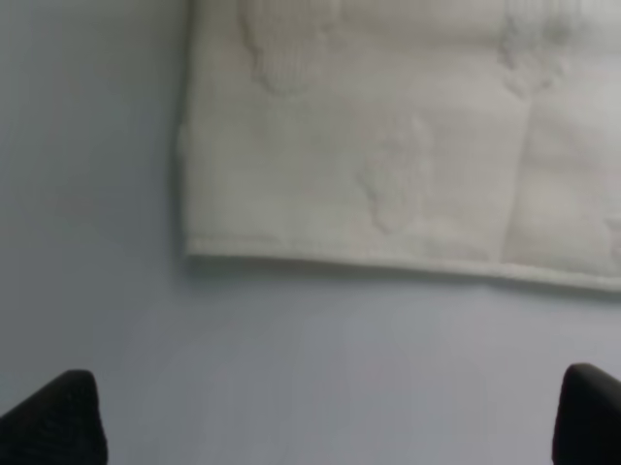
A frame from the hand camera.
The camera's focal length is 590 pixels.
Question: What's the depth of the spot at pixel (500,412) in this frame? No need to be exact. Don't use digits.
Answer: two hundred twenty-five millimetres

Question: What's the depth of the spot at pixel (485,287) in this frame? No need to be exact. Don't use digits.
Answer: two hundred eighteen millimetres

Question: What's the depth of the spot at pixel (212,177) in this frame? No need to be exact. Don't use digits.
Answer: two hundred six millimetres

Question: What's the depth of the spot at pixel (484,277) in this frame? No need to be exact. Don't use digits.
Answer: two hundred eighteen millimetres

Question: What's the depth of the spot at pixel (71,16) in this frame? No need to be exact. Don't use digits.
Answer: two hundred one millimetres

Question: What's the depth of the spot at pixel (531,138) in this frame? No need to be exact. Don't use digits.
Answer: two hundred eight millimetres

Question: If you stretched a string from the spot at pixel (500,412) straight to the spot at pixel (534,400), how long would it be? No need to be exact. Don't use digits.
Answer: thirteen millimetres

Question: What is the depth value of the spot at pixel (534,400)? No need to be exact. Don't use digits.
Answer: two hundred twenty-three millimetres

